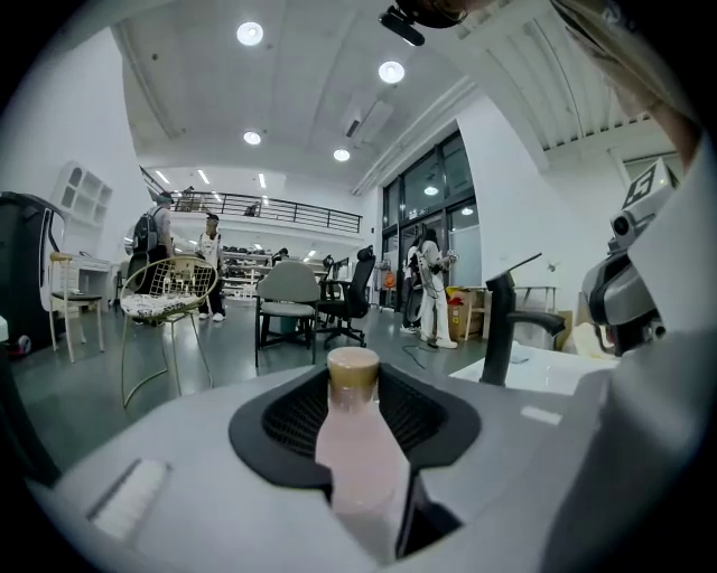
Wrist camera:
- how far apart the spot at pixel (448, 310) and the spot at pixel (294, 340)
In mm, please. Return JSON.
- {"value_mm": 2040}
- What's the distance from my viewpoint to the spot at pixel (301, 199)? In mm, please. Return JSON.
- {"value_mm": 5691}
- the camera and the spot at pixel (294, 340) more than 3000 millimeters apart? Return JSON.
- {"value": false}
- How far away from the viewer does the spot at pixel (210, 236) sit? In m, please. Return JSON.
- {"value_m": 2.107}
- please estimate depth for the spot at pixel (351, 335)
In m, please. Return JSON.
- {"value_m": 1.810}
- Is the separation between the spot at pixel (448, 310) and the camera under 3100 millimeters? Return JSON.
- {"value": true}
